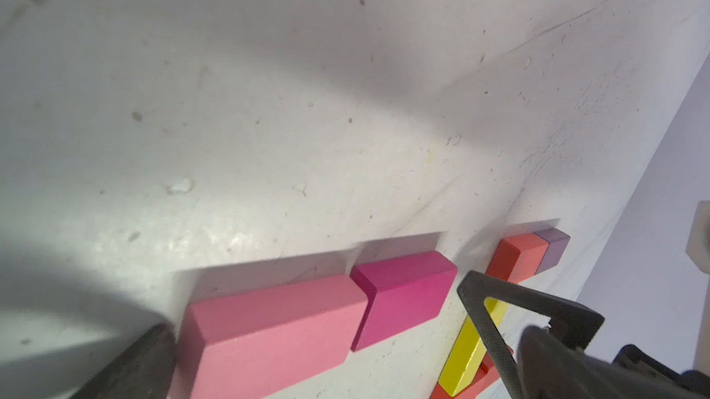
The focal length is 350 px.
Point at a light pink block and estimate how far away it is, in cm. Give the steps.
Location: (260, 340)
Edge pixels: (175, 373), (363, 293)
Apparent size = sqrt((363 - 175)**2 + (373 - 293)**2) = 204 px
Physical size ~ 6.2 cm
Depth = focal length * physical size / apparent size = 350 * 6.2 / 204 = 10.6 cm
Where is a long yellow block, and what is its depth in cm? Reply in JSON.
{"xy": [468, 351], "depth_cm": 25.0}
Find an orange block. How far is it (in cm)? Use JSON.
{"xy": [520, 251], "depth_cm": 22.9}
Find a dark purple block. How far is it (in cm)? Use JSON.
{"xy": [554, 236], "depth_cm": 29.0}
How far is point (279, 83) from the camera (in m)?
0.087
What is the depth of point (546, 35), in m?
0.166
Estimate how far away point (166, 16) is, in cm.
6.8
